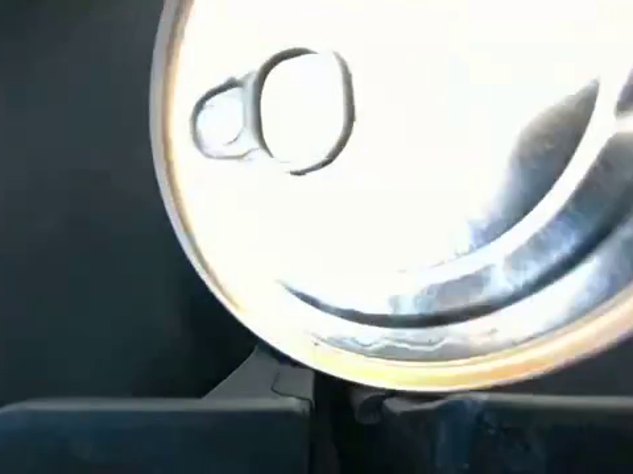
| depth at the surface at (296, 353) (millimetres) | 72 |
| the surface at (70, 227) distance from lens (millimetres) | 91 |
| the surface at (169, 254) depth from viewpoint (millimetres) | 95 |
| depth order the surface at (474, 427) vs the surface at (135, 308) - farther | surface at (135, 308) |
| nearest to cam (the surface at (13, 310)|the surface at (379, 412)) | surface at (379, 412) |
| the surface at (474, 427) / the surface at (296, 353) distance (millimetres) | 37 |
| distance the surface at (379, 412) to the surface at (13, 310) (millimetres) | 76 |
